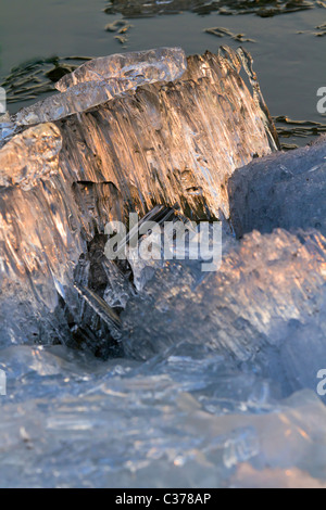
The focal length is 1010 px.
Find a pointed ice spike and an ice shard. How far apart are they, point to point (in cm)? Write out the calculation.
Pointed ice spike: pixel (99, 306), depth ≈ 168.9 cm
Ice shard: pixel (105, 83), depth ≈ 194.1 cm
Offset in the image plane ≈ 41.8 cm
Depth offset = 194.1 - 168.9 = 25.2 cm
Total distance = sqrt(offset in the image plane^2 + depth offset^2) = sqrt(41.8^2 + 25.2^2) = 48.8 cm
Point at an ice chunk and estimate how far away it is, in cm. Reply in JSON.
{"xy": [173, 139], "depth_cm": 190.5}
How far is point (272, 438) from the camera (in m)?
1.331
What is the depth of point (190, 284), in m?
1.601
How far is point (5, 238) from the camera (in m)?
1.687
